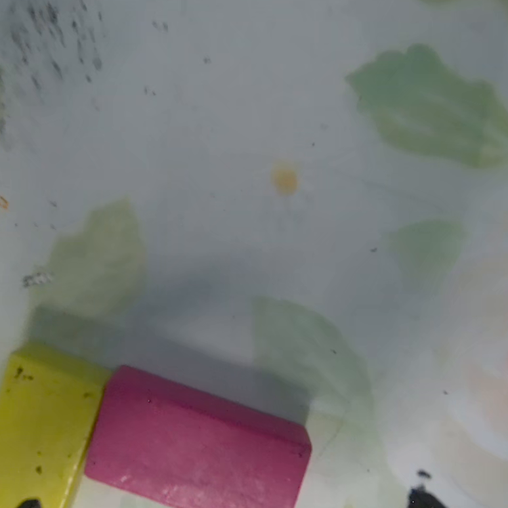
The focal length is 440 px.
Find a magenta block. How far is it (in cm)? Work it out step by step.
Pixel: (185, 448)
Edges: (97, 418), (299, 487)
Size in the image = sqrt((299 - 97)^2 + (487 - 418)^2) = 213 px
Physical size ≈ 5.9 cm
Distance from the camera = focal length * physical size / size in the image = 440 * 5.9 / 213 = 12.2 cm
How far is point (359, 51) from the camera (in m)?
0.127
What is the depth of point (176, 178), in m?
0.132
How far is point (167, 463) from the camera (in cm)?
12.4
